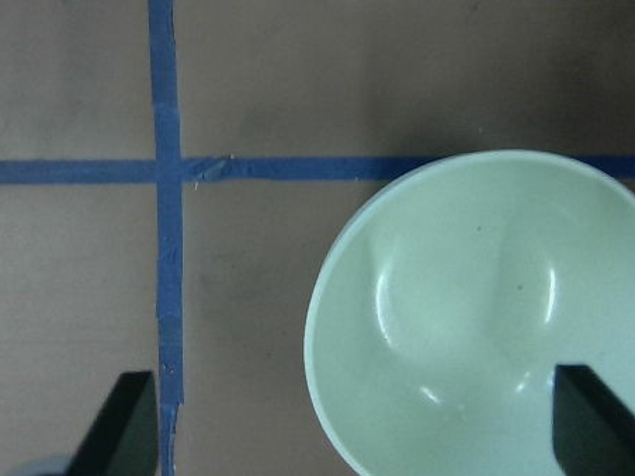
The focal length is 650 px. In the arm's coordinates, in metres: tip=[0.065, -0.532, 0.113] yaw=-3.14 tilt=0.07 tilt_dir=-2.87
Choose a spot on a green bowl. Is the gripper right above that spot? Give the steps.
Green bowl: pixel (491, 267)
Spot straight below the gripper: (323, 298)
Gap right in the image ~ 0.074 m
Gap up in the image ~ -0.004 m
Image right, in the arm's axes = (cos(yaw), sin(yaw)) = (cos(-3.14), sin(-3.14)) = (-1.000, -0.002)
Image up, in the arm's axes = (-sin(yaw), cos(yaw)) = (0.002, -1.000)
Move = gap right * image right + gap up * image up = 0.074 * (-1.000, -0.002) + (-0.004) * (0.002, -1.000) = (-0.074, 0.004) m
New position = tip + move = (0.065, -0.532) + (-0.074, 0.004) = (-0.009, -0.528) m
Length of the move = sqrt((-0.074)**2 + 0.004**2) = 0.074 m
Lined up (within 0.02 m)? 0.074 >= 0.02, so no
